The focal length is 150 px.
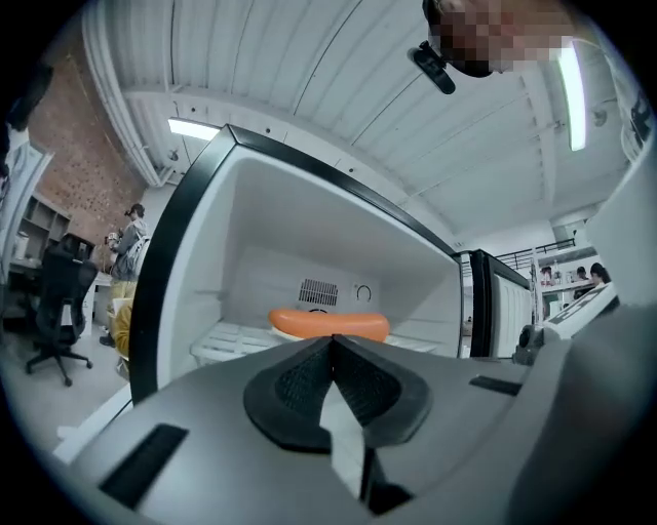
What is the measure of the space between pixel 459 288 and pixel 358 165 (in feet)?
6.059

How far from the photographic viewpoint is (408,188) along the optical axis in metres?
2.004

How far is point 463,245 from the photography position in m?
2.540

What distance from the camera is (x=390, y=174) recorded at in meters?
1.826

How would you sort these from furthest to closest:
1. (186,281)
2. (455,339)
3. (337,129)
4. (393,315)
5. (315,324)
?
1. (337,129)
2. (393,315)
3. (455,339)
4. (315,324)
5. (186,281)

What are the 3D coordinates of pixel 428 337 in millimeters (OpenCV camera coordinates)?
(199, 154, 261)

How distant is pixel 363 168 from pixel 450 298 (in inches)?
73.45

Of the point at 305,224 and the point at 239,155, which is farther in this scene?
the point at 305,224

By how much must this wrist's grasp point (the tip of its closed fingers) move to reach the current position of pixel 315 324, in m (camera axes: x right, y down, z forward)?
(-0.024, 0.022, 0.067)

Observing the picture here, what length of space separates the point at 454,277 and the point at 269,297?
0.360m

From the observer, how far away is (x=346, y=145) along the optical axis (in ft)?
4.953

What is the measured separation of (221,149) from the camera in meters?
0.089

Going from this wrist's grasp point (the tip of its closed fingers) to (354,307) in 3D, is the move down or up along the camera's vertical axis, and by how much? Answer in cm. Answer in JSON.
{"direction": "down", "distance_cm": 5.8}

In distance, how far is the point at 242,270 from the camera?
0.262 m

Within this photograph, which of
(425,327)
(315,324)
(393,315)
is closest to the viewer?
(315,324)

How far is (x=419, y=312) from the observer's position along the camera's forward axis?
0.976 ft

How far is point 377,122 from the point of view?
1245 millimetres

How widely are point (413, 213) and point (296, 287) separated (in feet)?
8.551

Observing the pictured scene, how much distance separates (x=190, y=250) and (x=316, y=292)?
27.0 cm

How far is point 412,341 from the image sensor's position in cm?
28.2

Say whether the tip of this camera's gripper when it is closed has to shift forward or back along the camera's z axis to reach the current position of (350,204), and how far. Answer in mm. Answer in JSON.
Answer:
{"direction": "forward", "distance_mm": 42}

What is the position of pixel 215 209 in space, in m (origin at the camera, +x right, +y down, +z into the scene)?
(-0.080, -0.036, 0.091)

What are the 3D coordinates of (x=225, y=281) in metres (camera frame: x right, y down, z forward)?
(-0.133, 0.026, 0.176)

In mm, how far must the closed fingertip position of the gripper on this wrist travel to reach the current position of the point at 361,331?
101

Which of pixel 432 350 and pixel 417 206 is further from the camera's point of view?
pixel 417 206

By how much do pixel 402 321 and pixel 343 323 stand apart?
8.29 inches

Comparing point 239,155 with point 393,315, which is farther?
point 393,315
